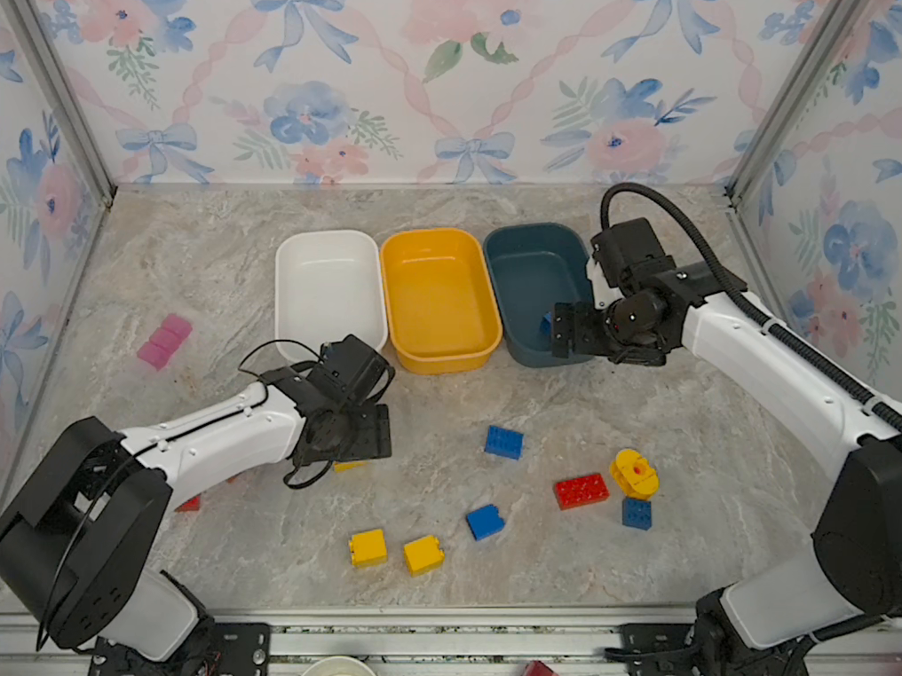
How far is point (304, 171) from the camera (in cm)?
124.2
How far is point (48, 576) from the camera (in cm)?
44.1
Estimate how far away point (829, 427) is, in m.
0.480
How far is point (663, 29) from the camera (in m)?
1.024
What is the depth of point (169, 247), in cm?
114.9
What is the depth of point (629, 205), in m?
1.212
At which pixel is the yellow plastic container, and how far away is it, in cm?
(445, 319), 103.8 cm
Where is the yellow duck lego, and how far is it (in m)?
(630, 470), 0.872 m
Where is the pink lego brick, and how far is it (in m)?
(174, 331), 1.021 m
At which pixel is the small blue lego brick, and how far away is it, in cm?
(637, 513), 84.6 cm
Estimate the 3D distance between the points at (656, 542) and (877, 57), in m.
0.735
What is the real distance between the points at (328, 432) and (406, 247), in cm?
46.9
